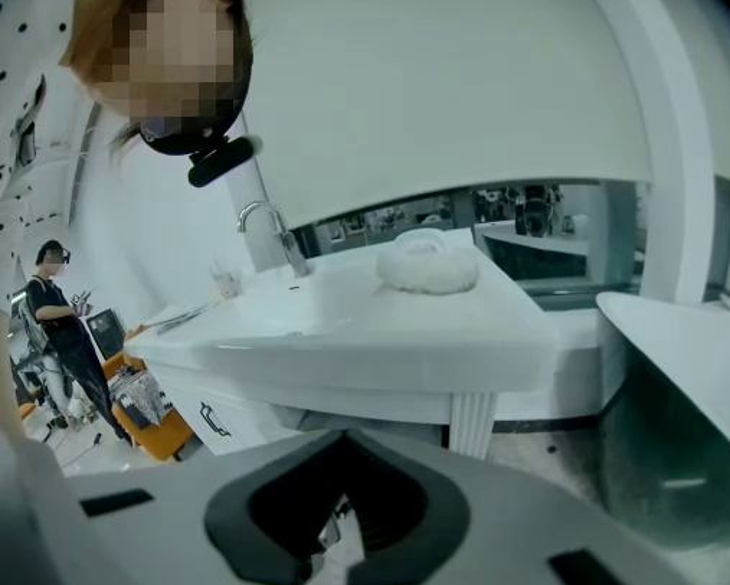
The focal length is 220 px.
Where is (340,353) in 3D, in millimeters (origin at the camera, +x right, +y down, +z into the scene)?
(-21, 52, 179)

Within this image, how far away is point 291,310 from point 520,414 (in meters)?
0.909

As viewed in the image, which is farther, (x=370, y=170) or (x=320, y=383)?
(x=370, y=170)

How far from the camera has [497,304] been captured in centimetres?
20.1

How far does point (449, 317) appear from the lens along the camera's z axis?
8.62 inches

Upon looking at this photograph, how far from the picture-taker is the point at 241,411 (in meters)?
0.366

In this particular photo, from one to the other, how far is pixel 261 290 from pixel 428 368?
2.341 ft

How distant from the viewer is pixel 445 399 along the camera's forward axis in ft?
0.676

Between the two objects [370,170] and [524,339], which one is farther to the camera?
[370,170]

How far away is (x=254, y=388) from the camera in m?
0.306

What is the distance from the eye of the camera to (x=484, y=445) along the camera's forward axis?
0.217m

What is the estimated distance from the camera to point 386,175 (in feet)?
2.324

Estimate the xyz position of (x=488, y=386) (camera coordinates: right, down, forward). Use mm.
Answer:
(97, 70, 147)

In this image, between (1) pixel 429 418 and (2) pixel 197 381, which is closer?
(1) pixel 429 418

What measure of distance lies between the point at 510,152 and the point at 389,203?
0.432 metres

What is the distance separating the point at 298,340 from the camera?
20.2 centimetres

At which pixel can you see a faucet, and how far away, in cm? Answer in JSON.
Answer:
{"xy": [294, 255], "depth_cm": 61.8}

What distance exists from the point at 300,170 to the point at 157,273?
1.176m
